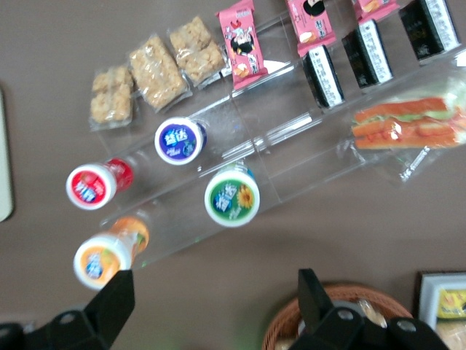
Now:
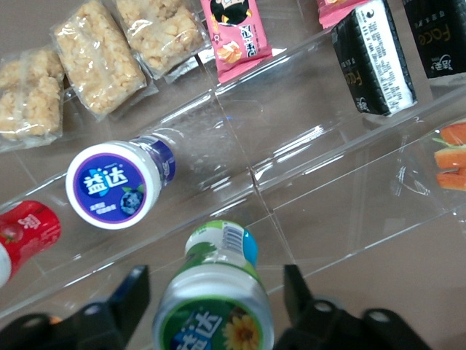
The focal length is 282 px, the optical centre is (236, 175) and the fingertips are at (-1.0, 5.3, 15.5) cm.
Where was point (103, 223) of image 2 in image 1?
[172, 161]
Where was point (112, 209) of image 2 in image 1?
[178, 153]
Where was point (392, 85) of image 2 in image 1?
[330, 91]
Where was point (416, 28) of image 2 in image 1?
[350, 60]
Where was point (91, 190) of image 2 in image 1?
[168, 143]
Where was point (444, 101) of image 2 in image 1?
[358, 100]
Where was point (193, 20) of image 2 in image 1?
[219, 50]
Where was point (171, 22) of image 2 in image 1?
[205, 52]
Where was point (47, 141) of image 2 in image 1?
[123, 124]
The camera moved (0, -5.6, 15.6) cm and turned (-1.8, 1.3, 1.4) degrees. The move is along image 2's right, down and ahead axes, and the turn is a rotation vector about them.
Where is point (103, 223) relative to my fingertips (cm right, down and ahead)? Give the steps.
In image 1: (172, 161)
Lens distortion: small
With the camera's turn undone = (172, 161) rotated by (1.8, -1.3, -1.4) degrees = (165, 154)
Shift in y = 154 - 223 = -69 px
Pixels from centre = 154 - 175 = -21 px
Depth = (focal length * move down - pixels from centre * move ahead) / shift = (282 * (-5.6) - (-21) * 15.6) / (-69) = (-1579.2 - (-327.6)) / (-69) = -1251.6 / (-69) = 18.1 cm
Right of the camera = (x - centre x) * depth / focal length = (103 - 236) * 18.1 / 282 = -8.5 cm
Down from the camera = (y - centre y) * depth / focal length = (223 - 175) * 18.1 / 282 = 3.1 cm
Offset = (right, down, depth) - fingertips = (-8.5, 3.1, 18.1) - (-1.0, 5.3, 15.5) = (-7.5, -2.2, 2.6) cm
Between the fingers? no
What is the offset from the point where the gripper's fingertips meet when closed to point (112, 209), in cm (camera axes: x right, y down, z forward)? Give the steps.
In image 1: (178, 153)
Lens distortion: small
With the camera's turn undone = (178, 153) rotated by (1.8, -1.3, -1.4) degrees = (170, 145)
Shift in y = 145 - 209 = -64 px
Pixels from centre = 145 - 175 = -30 px
Depth = (focal length * move down - pixels from centre * move ahead) / shift = (282 * (-5.6) - (-30) * 15.6) / (-64) = (-1579.2 - (-468)) / (-64) = -1111.2 / (-64) = 17.4 cm
Right of the camera = (x - centre x) * depth / focal length = (112 - 236) * 17.4 / 282 = -7.7 cm
Down from the camera = (y - centre y) * depth / focal length = (209 - 175) * 17.4 / 282 = 2.1 cm
Offset = (right, down, depth) - fingertips = (-7.7, 2.1, 17.4) - (-1.0, 5.3, 15.5) = (-6.7, -3.2, 1.9) cm
Between the fingers? no
